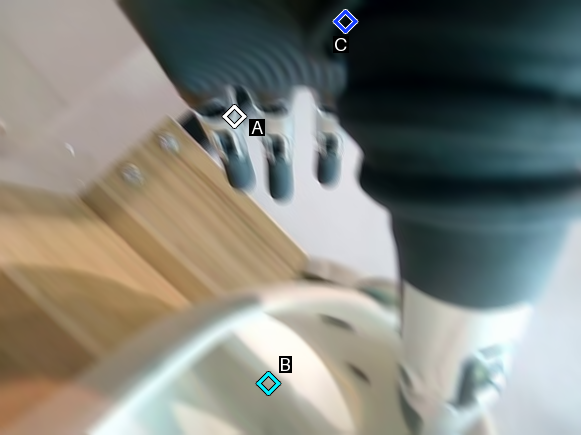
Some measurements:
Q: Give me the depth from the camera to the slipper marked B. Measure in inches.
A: roughly 4.5 in
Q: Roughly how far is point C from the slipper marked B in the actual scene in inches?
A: roughly 4.6 in
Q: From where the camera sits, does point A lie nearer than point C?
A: nope
